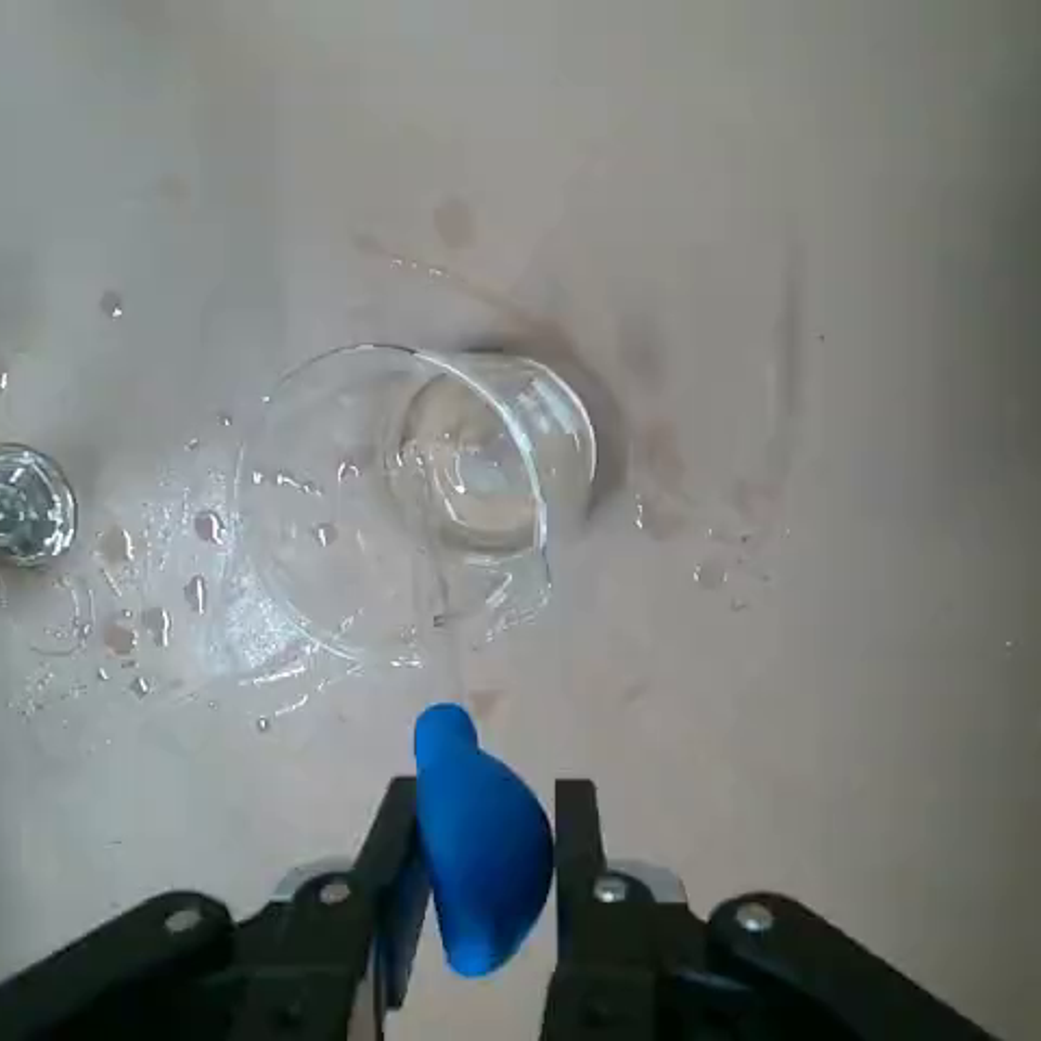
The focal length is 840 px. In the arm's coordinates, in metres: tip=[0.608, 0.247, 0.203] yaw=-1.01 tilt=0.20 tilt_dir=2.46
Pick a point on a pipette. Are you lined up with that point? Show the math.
Pipette: at (482, 842)
Where the gripper would land: (494, 818)
Offset right in the picture ≈ 0.003 m
Offset up in the picture ≈ 0.006 m (measured parallel to the ground, though from here the point appears below the landing spot)
Picture right, in the arm's axes = (cos(yaw), sin(yaw)) = (cos(-1.01), sin(-1.01)) = (0.532, -0.847)
Picture up, in the arm's axes = (-sin(yaw), cos(yaw)) = (0.847, 0.532)
Move = offset right × picture right + offset up × picture up = 0.003 × (0.532, -0.847) + 0.006 × (0.847, 0.532) = (0.007, 0.001) m
Target = tip + move = (0.608, 0.247) + (0.007, 0.001) = (0.615, 0.248) m
Length of the move = √(0.007² + 0.001²) = 0.007 m
Lined up (within 0.02 m)? 0.007 < 0.02, so yes
